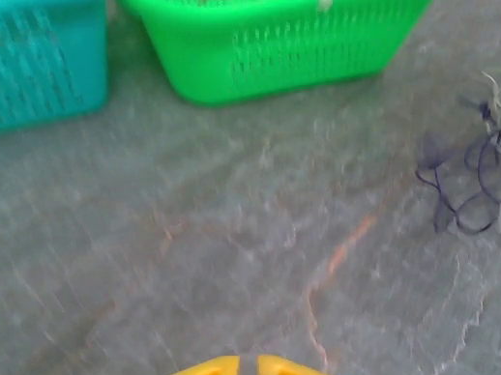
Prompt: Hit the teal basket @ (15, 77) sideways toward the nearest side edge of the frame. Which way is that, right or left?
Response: left

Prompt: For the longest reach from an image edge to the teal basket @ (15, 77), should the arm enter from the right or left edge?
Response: right

